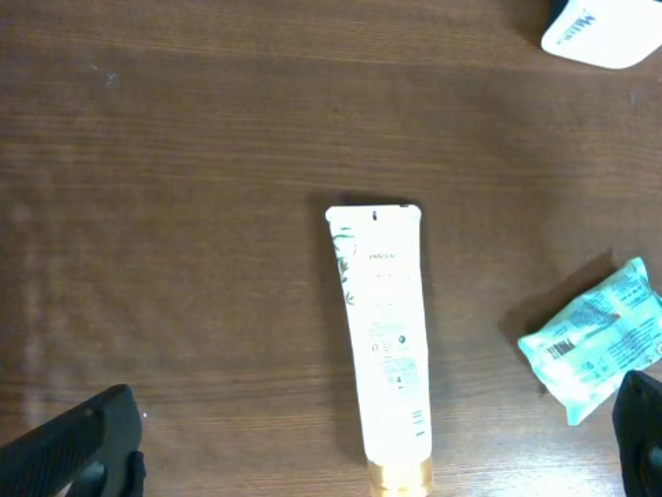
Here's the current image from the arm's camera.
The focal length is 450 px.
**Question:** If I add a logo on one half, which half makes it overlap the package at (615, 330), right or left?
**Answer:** right

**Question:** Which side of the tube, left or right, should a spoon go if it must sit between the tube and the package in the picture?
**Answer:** right

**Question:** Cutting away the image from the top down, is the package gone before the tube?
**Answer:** no

